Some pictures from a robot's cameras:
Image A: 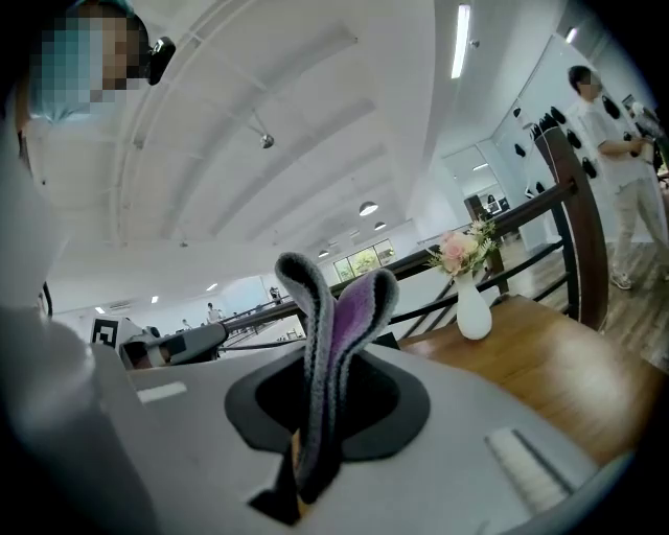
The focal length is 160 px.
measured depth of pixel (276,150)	9.8 ft
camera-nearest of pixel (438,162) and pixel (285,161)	pixel (438,162)
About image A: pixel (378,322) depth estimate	0.3 ft
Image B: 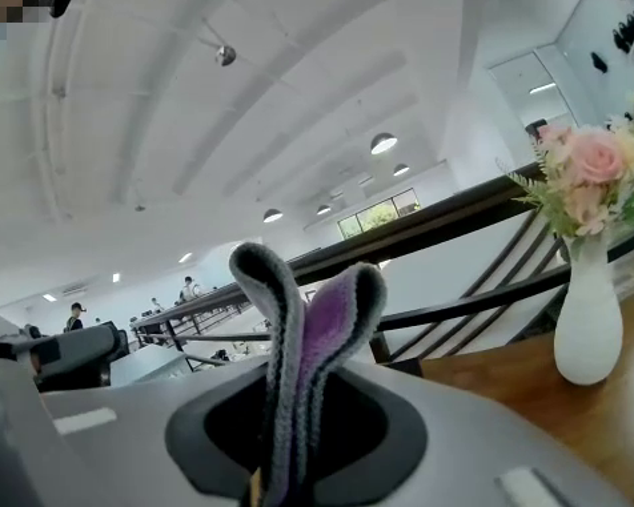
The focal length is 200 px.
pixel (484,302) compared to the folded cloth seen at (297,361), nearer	the folded cloth seen at (297,361)
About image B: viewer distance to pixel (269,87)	9.8 ft
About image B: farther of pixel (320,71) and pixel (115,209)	pixel (115,209)
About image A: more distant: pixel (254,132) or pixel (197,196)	pixel (197,196)
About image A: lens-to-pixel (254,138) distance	8.0 ft
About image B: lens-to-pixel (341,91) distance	11.5 ft
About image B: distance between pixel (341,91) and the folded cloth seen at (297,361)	15.8 ft
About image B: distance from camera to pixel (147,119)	7.6 ft
